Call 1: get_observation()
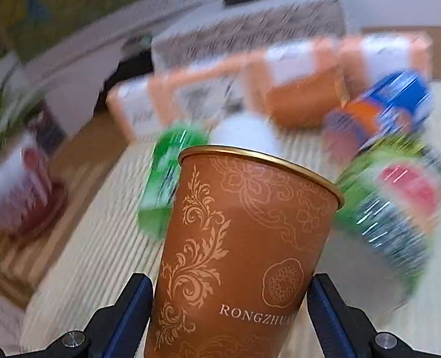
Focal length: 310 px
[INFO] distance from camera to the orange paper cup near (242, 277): 9 cm
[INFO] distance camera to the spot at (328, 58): 33 cm
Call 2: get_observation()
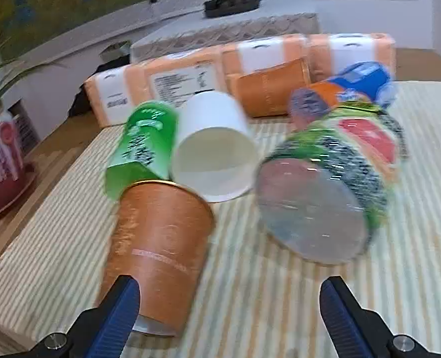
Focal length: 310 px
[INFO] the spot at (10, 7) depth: 164 cm
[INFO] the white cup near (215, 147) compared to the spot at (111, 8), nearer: The white cup near (215, 147)
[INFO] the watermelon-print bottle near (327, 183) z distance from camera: 15 cm
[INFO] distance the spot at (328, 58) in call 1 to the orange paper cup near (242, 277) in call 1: 31 cm
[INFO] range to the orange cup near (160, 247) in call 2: 17 cm
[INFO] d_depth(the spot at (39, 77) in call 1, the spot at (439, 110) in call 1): 186 cm
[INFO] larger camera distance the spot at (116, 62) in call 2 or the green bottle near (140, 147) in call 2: The spot at (116, 62) in call 2
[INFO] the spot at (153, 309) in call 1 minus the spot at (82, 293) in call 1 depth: -17 cm
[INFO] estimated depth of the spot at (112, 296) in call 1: 26 cm
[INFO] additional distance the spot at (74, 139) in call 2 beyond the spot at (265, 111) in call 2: 96 cm
